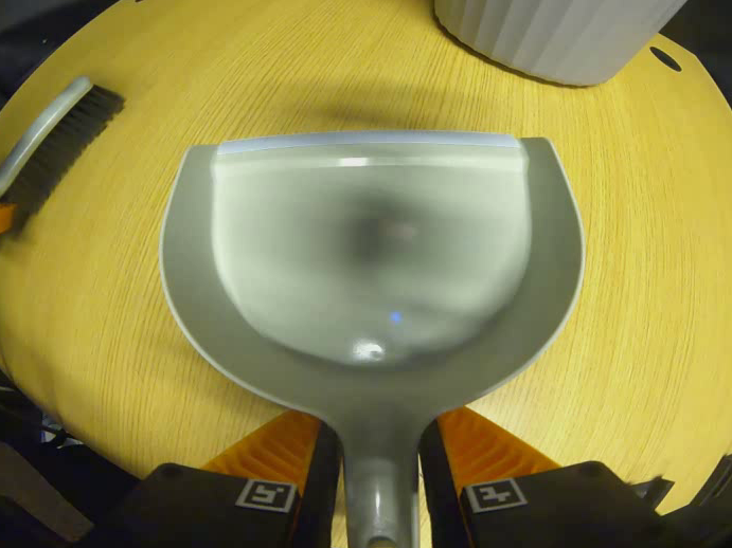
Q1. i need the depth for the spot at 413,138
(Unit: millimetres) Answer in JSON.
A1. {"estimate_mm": 157}

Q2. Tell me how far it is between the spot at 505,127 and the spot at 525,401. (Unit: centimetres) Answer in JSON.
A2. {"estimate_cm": 19.5}

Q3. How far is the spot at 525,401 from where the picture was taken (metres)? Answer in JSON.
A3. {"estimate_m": 0.158}

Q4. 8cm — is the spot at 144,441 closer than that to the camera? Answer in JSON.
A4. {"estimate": false}

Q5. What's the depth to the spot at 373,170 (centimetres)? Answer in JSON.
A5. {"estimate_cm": 16.6}

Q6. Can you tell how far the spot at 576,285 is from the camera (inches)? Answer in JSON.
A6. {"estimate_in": 5.1}

